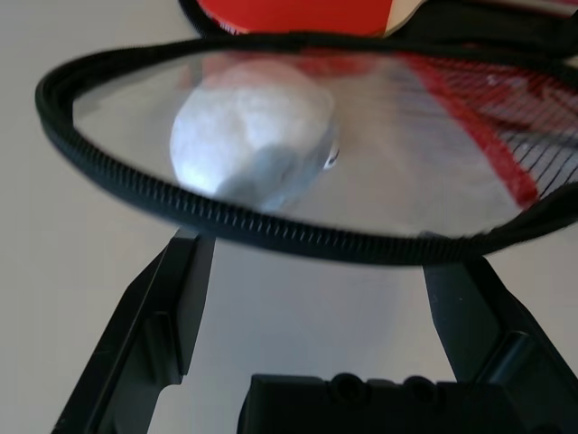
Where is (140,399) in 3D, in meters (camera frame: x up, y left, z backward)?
(-0.038, 0.031, -0.074)

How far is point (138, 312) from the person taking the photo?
3.05 inches

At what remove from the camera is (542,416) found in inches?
2.84

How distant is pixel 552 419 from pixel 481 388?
2.3cm

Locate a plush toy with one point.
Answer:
(247, 136)

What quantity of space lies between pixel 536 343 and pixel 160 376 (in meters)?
0.085

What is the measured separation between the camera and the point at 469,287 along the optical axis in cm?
9.2

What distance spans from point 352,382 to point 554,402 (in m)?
0.043

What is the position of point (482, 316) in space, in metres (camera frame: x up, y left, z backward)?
(-0.023, -0.047, -0.086)

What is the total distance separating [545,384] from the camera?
0.072 meters

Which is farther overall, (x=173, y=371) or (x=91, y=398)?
(x=173, y=371)

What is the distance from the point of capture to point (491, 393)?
0.061m

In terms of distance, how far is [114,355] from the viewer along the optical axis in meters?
0.067

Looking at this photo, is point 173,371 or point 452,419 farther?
point 173,371

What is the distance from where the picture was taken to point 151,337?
79 millimetres

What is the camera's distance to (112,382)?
0.207 ft
